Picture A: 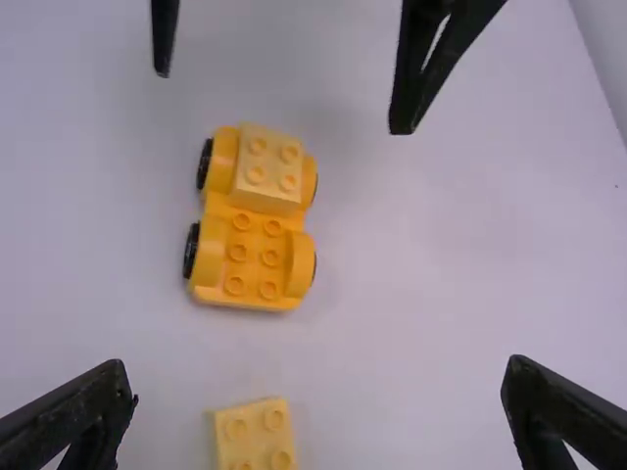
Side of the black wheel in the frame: left.
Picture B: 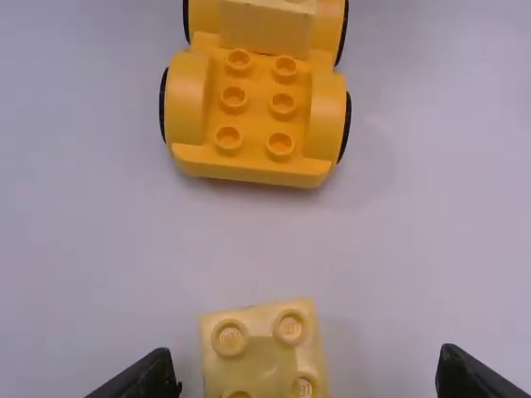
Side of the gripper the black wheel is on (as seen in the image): right
